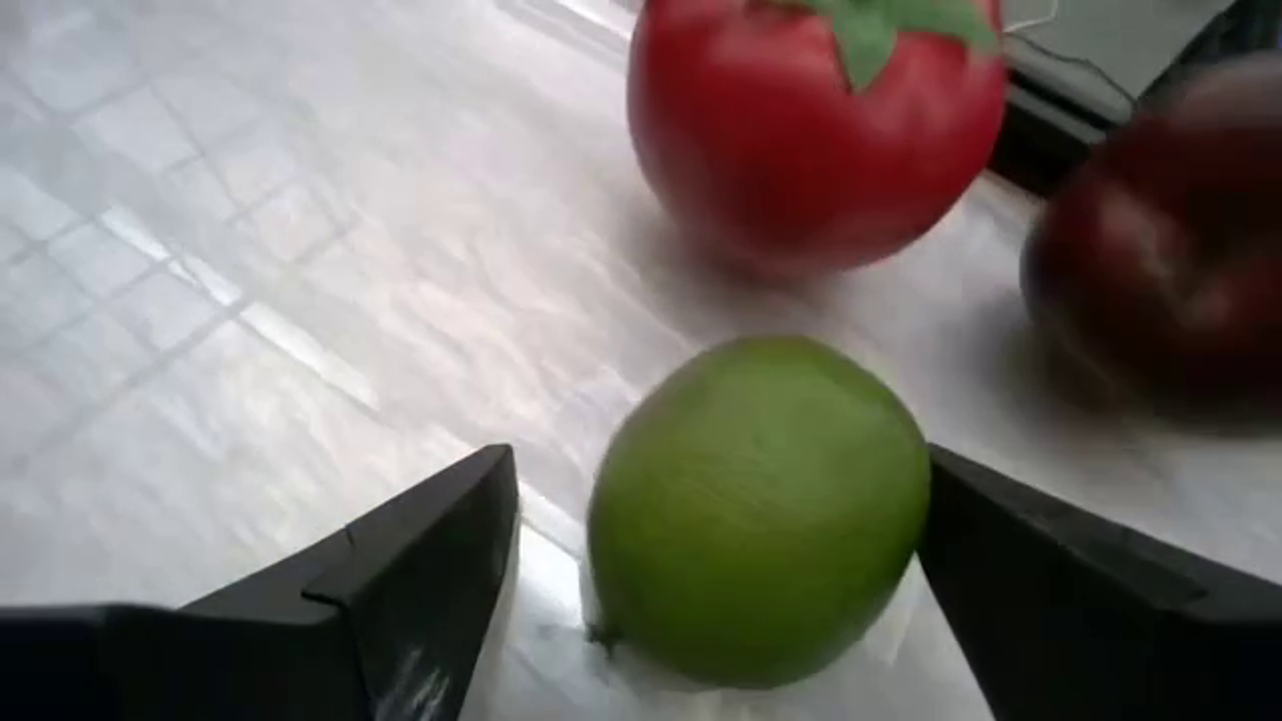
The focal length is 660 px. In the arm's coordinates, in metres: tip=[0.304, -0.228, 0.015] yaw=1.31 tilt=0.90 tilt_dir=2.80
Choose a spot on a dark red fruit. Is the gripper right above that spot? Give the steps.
Dark red fruit: pixel (1172, 261)
Spot straight below the gripper: (711, 477)
Offset right in the picture ≈ 0.074 m
Offset up in the picture ≈ 0.030 m
Picture right, in the arm's axes = (cos(yaw), sin(yaw)) = (cos(1.31), sin(1.31)) = (0.258, 0.966)
Picture up, in the arm's axes = (-sin(yaw), cos(yaw)) = (-0.966, 0.258)
Move = offset right · picture right + offset up · picture up = 0.074 · (0.258, 0.966) + 0.030 · (-0.966, 0.258) = (-0.010, 0.079) m
Target = tip + move = (0.304, -0.228) + (-0.010, 0.079) = (0.294, -0.149) m
Length of the move = √((-0.010)² + 0.079²) = 0.080 m
Lined up (within 0.02 m)? 0.080 ≥ 0.02, so no
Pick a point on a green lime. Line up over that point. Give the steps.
Green lime: pixel (758, 511)
Spot straight below the gripper: (711, 477)
Offset right in the picture ≈ 0.002 m
Offset up in the picture ≈ -0.013 m
Picture right, in the arm's axes = (cos(yaw), sin(yaw)) = (cos(1.31), sin(1.31)) = (0.258, 0.966)
Picture up, in the arm's axes = (-sin(yaw), cos(yaw)) = (-0.966, 0.258)
Move = offset right · picture right + offset up · picture up = 0.002 · (0.258, 0.966) + (-0.013) · (-0.966, 0.258) = (0.013, -0.001) m
Target = tip + move = (0.304, -0.228) + (0.013, -0.001) = (0.317, -0.229) m
Length of the move = √(0.013² + (-0.001)²) = 0.013 m
Lined up to begin with (within 0.02 m)? 0.013 < 0.02, so yes
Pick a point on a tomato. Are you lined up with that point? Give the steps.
Tomato: pixel (812, 121)
Spot straight below the gripper: (711, 477)
Offset right in the picture ≈ 0.013 m
Offset up in the picture ≈ 0.049 m
Picture right, in the arm's axes = (cos(yaw), sin(yaw)) = (cos(1.31), sin(1.31)) = (0.258, 0.966)
Picture up, in the arm's axes = (-sin(yaw), cos(yaw)) = (-0.966, 0.258)
Move = offset right · picture right + offset up · picture up = 0.013 · (0.258, 0.966) + 0.049 · (-0.966, 0.258) = (-0.044, 0.025) m
Target = tip + move = (0.304, -0.228) + (-0.044, 0.025) = (0.260, -0.203) m
Length of the move = √((-0.044)² + 0.025²) = 0.051 m
Lined up (within 0.02 m)? 0.051 ≥ 0.02, so no
